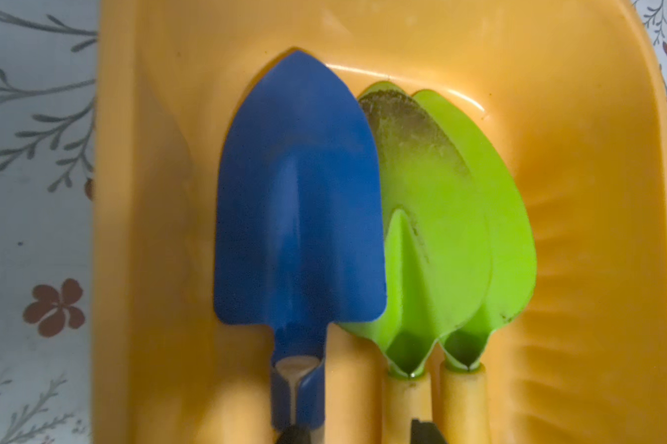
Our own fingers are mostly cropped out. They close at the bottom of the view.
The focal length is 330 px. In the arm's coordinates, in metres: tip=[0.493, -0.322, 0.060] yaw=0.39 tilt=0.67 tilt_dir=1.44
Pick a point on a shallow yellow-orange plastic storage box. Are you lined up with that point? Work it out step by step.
Shallow yellow-orange plastic storage box: at (516, 31)
Where the gripper would land if lowered vertically: (335, 417)
Gap right in the image ≈ 0.066 m
Gap up in the image ≈ 0.132 m
Image right, in the arm's axes = (cos(yaw), sin(yaw)) = (cos(0.39), sin(0.39)) = (0.925, 0.380)
Image up, in the arm's axes = (-sin(yaw), cos(yaw)) = (-0.380, 0.925)
Move = gap right * image right + gap up * image up = 0.066 * (0.925, 0.380) + 0.132 * (-0.380, 0.925) = (0.011, 0.147) m
Goal = tip + move = (0.493, -0.322) + (0.011, 0.147) = (0.504, -0.175) m
Distance to move = sqrt(0.011^2 + 0.147^2) = 0.147 m
Lined up (within 0.02 m)? 0.147 >= 0.02, so no
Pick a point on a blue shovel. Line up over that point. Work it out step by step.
Blue shovel: at (298, 260)
Where the gripper would land if lowered vertically: (335, 417)
Gap right in the image ≈ -0.013 m
Gap up in the image ≈ 0.050 m
Image right, in the arm's axes = (cos(yaw), sin(yaw)) = (cos(0.39), sin(0.39)) = (0.925, 0.380)
Image up, in the arm's axes = (-sin(yaw), cos(yaw)) = (-0.380, 0.925)
Move = gap right * image right + gap up * image up = -0.013 * (0.925, 0.380) + 0.050 * (-0.380, 0.925) = (-0.031, 0.041) m
Goal = tip + move = (0.493, -0.322) + (-0.031, 0.041) = (0.462, -0.281) m
Distance to move = sqrt((-0.031)^2 + 0.041^2) = 0.051 m
Lined up before moving (within 0.02 m)? 0.051 >= 0.02, so no
